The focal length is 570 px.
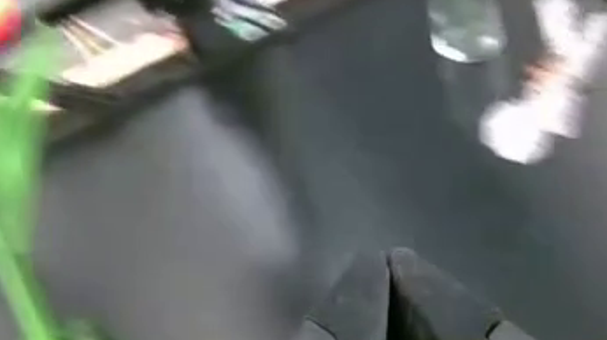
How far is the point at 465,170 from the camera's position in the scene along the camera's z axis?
1.406ft

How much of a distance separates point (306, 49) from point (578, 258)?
0.391 m

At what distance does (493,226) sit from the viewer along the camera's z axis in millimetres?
384

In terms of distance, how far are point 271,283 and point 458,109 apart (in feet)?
0.714

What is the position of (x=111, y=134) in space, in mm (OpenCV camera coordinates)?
(-215, -41, 655)

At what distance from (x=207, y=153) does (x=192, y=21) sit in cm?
17.4

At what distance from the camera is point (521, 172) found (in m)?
0.409

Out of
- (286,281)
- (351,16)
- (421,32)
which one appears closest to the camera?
(286,281)

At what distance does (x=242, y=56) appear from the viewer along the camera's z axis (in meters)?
0.677

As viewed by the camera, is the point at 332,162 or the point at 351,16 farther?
the point at 351,16

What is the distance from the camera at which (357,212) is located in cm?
43.8

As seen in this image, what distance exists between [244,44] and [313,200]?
28.1 cm

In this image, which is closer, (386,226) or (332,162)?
(386,226)

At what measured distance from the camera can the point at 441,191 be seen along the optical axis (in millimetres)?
423

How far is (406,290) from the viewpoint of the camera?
0.084 m

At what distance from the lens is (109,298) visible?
464mm

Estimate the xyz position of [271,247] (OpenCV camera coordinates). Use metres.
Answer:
(-0.024, 0.060, 0.441)

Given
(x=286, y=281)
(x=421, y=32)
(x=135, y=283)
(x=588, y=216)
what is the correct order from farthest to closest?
(x=421, y=32) > (x=135, y=283) > (x=286, y=281) > (x=588, y=216)

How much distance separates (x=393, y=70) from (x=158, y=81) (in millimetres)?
280

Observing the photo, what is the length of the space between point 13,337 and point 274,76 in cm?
34.9

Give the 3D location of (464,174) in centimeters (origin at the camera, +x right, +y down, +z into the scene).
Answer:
(12.4, 0.3, 42.8)

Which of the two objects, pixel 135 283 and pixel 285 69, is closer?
pixel 135 283

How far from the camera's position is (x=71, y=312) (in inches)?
18.41
